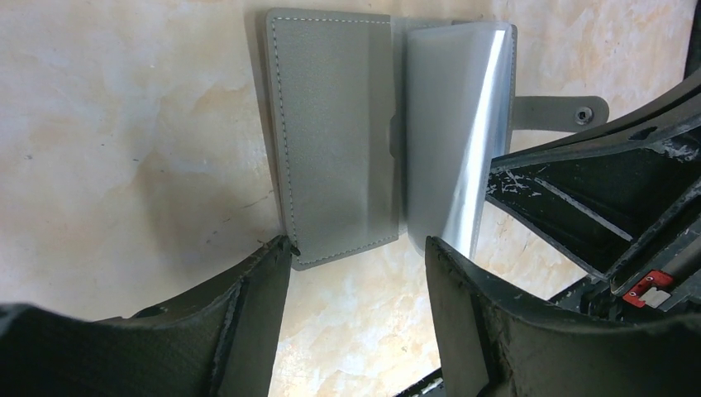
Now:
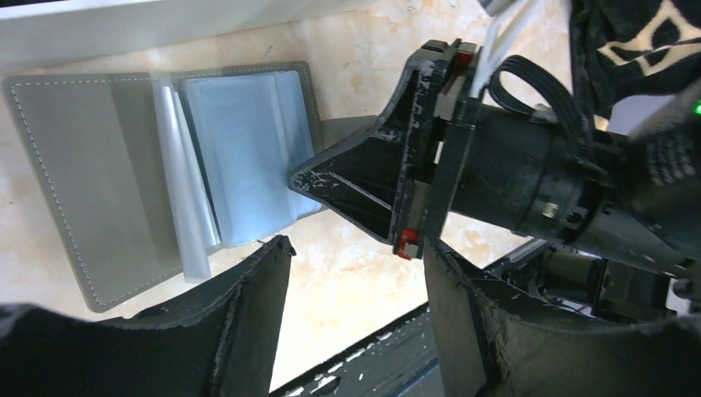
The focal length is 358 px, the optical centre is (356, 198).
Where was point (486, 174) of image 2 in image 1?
moved
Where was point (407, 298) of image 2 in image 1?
hidden
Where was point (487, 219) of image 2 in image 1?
moved
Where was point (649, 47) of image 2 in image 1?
out of view
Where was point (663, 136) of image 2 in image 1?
moved
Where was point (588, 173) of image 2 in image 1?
out of view
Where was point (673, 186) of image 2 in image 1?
out of view
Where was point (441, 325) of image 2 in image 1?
on the gripper
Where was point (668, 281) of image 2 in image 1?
out of view
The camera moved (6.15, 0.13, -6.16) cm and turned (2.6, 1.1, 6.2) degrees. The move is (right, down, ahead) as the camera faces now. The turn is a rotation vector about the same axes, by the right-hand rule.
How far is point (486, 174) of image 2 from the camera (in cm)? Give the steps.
Same point in image 1: it moved, so can't triangulate
Estimated depth ≈ 15.8 cm
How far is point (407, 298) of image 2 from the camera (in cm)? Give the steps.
Same point in image 1: hidden, so can't triangulate
Estimated depth ≈ 33.2 cm
